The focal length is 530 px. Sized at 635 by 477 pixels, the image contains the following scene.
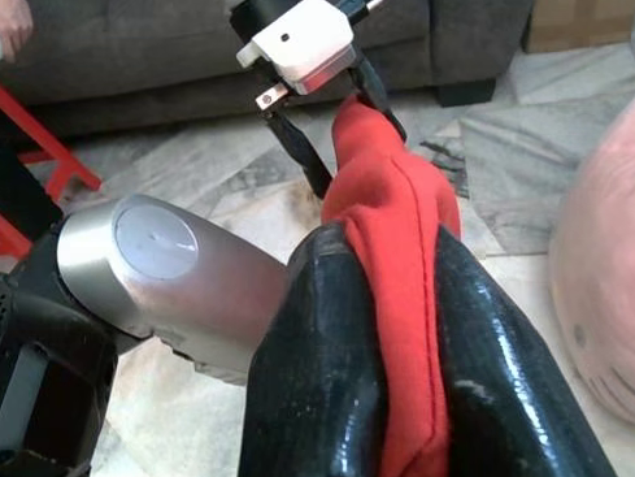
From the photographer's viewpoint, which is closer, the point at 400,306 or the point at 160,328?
the point at 400,306

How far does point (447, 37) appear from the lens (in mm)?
1089

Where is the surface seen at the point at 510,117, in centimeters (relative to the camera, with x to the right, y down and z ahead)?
(42.9, -26.7, 117.7)

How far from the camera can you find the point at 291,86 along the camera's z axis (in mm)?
322

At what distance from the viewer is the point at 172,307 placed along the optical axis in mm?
285

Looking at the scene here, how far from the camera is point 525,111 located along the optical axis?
3.862ft

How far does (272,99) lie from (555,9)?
1117mm

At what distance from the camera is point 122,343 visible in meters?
0.30

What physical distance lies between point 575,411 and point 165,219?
0.27 meters

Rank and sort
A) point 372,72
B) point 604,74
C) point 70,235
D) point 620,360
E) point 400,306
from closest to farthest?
1. point 400,306
2. point 70,235
3. point 372,72
4. point 620,360
5. point 604,74

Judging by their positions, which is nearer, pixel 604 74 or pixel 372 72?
pixel 372 72

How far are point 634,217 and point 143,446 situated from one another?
835mm

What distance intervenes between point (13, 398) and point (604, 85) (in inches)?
50.59

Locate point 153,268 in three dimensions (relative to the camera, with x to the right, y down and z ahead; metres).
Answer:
(-0.088, 0.016, 0.283)

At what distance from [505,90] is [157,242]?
1129 mm

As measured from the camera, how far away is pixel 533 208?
1.02 m

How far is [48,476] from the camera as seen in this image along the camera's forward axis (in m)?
0.21

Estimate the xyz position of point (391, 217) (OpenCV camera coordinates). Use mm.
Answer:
(10, -3, 74)

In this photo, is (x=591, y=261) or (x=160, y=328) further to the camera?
(x=591, y=261)

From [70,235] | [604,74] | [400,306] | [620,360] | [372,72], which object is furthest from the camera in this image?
[604,74]

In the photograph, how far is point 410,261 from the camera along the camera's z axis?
66mm

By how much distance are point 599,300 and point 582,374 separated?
0.441 ft

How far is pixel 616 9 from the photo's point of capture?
46.82 inches
